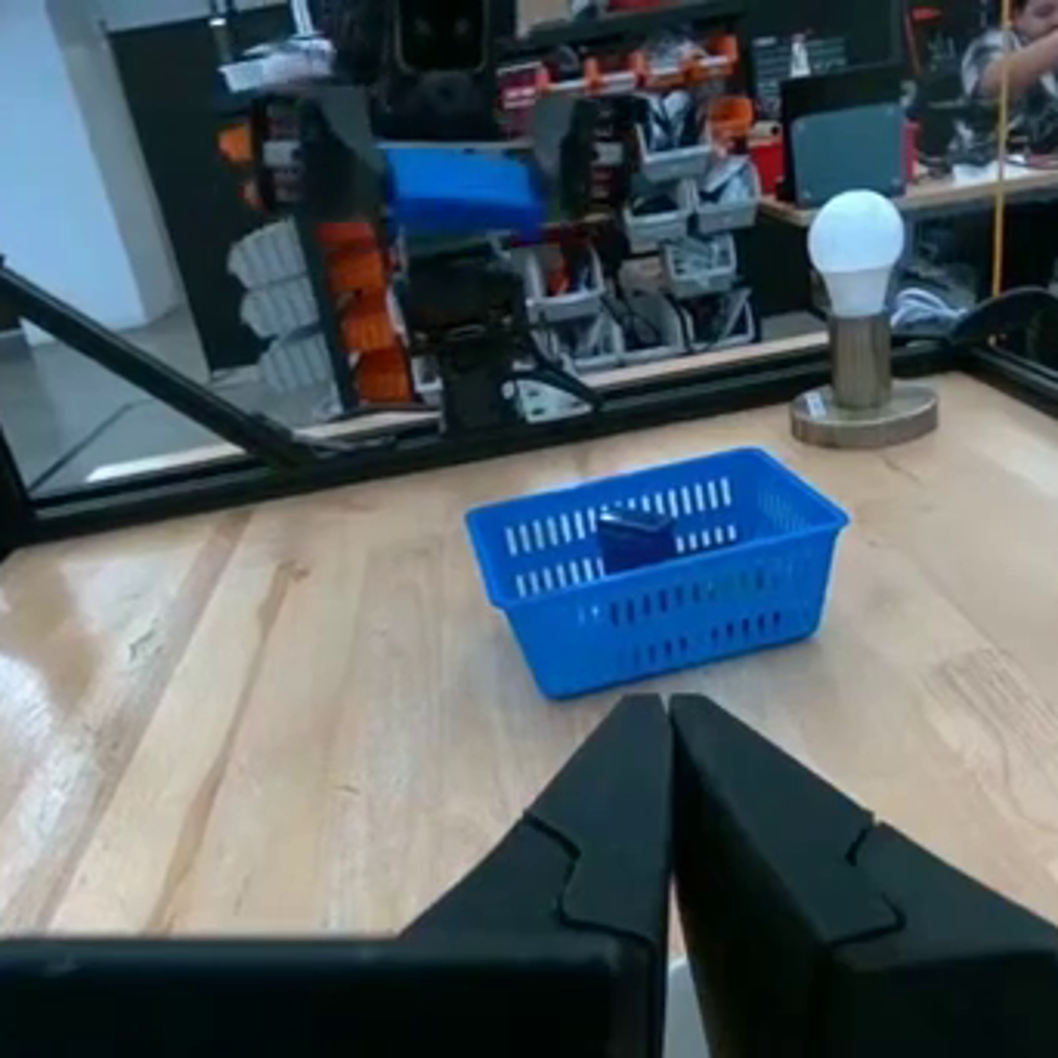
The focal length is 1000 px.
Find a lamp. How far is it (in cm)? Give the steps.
Location: (858, 412)
Edges: (864, 190), (864, 447)
Span in pixels = 447 - 190 = 257 px
Actual span ≈ 16.2 cm
Distance = focal length × actual span / span in pixels = 1000 × 16.2 / 257 = 63.0 cm
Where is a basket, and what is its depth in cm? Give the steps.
Location: (617, 629)
Edges: (499, 607), (842, 528)
Span in pixels = √((842 - 499)² + (607 - 528)²) = 352 px
Actual span ≈ 14.8 cm
Distance = focal length × actual span / span in pixels = 1000 × 14.8 / 352 = 42.0 cm
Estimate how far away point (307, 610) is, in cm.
55.9
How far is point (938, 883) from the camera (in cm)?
6.3
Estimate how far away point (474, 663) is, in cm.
47.7
